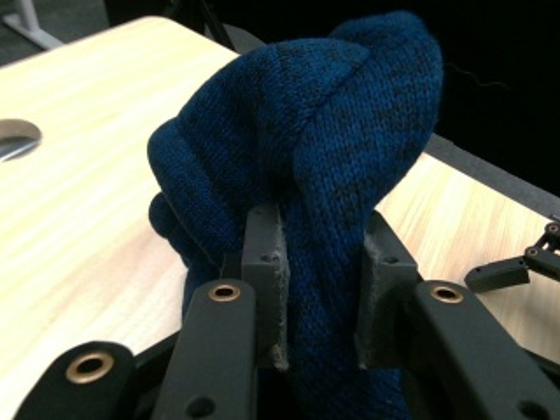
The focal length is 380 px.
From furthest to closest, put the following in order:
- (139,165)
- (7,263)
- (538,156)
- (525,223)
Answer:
1. (538,156)
2. (525,223)
3. (139,165)
4. (7,263)

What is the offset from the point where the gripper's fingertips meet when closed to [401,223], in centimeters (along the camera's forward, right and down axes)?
(20.5, 9.3, 0.3)

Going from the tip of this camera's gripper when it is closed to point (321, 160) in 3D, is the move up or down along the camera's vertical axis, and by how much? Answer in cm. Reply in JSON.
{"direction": "up", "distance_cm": 1.9}

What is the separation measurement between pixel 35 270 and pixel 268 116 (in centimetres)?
20.8

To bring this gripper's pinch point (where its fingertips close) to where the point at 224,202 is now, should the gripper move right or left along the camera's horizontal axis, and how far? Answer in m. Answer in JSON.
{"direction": "left", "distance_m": 0.026}

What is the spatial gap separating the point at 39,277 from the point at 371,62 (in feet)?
0.75

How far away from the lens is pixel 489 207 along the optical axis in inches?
13.99

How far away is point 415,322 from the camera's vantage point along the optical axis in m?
0.07

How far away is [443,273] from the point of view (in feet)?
0.96

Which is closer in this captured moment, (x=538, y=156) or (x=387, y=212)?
(x=387, y=212)

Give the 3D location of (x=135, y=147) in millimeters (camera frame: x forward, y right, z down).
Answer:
(311, -118, -51)

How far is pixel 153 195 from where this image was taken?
28.3cm

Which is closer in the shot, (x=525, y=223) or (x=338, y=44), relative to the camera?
(x=338, y=44)

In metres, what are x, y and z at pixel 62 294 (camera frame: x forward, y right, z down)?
(0.222, -0.129, 0.050)

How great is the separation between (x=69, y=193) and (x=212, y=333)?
252mm

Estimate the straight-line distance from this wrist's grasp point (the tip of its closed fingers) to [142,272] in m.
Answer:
0.16

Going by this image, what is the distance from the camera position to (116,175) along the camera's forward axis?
0.29 m

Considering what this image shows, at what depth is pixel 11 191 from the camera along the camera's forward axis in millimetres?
260

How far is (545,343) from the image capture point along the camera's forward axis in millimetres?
270

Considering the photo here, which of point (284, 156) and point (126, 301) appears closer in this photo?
point (284, 156)

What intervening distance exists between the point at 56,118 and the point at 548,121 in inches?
38.15

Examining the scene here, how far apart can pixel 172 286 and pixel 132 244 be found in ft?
0.14

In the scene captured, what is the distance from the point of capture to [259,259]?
3.15 inches

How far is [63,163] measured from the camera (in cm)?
28.5

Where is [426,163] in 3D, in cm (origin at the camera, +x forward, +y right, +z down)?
(37.9, 14.5, -4.6)

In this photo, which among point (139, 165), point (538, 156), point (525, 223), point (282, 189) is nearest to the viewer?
point (282, 189)

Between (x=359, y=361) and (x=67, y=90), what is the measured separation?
0.36m
